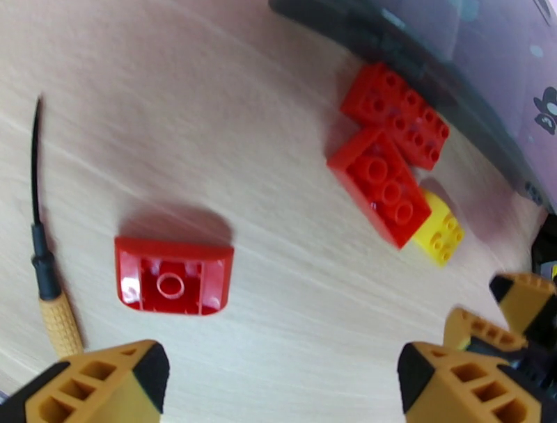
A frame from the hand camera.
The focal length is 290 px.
TCP advance needed to reach the wooden-handled screwdriver located at (52, 306) (mm): 23
claw tip to the upturned red curved brick located at (174, 276) distance (mm): 67
end effector lateral offset to the wooden-handled screwdriver located at (52, 306) (mm): left by 128
